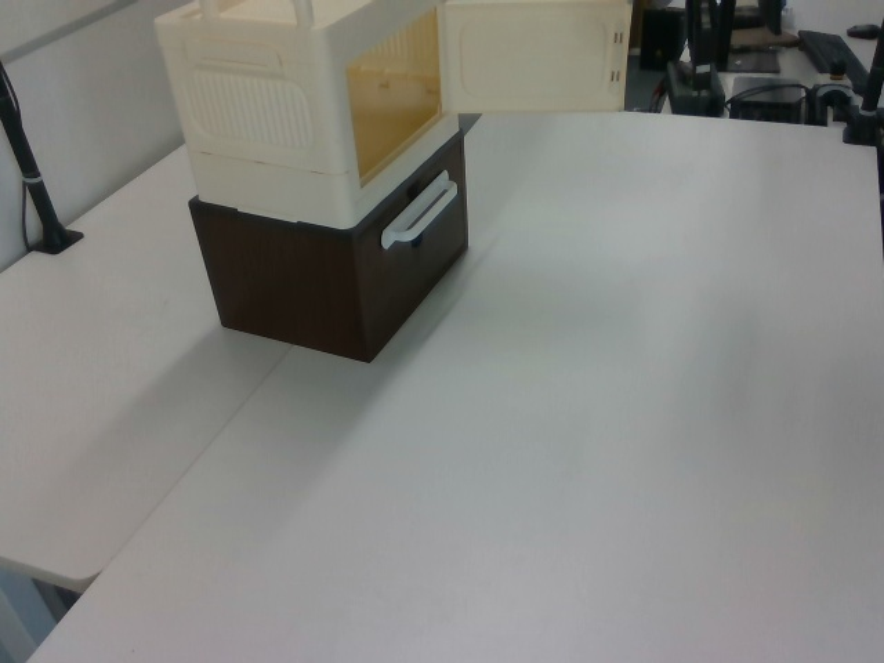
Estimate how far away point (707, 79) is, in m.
1.039
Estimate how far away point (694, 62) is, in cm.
103.8
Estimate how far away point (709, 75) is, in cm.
104.3
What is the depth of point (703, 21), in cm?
96.7
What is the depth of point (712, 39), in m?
0.979
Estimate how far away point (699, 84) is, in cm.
104.6
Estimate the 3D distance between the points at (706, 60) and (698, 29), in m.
0.065
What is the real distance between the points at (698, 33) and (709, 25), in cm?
1.5
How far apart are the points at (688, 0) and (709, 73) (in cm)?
9.1
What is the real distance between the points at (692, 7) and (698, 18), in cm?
1.7
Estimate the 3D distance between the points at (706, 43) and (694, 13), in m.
0.038
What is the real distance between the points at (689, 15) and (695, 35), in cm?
4.2
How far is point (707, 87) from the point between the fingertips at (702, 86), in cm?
1.2
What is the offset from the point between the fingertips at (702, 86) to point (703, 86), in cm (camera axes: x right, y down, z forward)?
-0.3, 0.4, -1.5
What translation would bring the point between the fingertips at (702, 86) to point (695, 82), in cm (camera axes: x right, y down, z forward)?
-1.2, -0.2, -1.1
